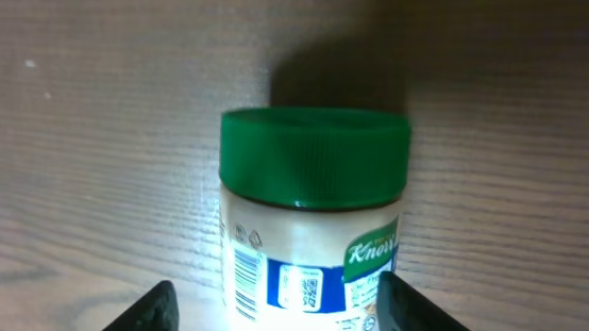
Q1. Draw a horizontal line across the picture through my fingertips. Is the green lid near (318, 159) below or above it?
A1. The green lid near (318, 159) appears above the fingertips in the picture.

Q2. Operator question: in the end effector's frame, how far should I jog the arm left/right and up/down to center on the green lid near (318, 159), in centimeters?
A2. Aligning the claw with the green lid near (318, 159) in the tool frame takes 1.4 centimeters to the right and 3.7 centimeters up.

